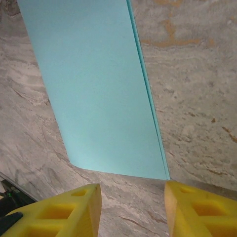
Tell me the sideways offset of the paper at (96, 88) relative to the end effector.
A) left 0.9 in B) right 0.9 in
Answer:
A
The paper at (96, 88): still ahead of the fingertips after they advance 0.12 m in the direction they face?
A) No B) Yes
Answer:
A
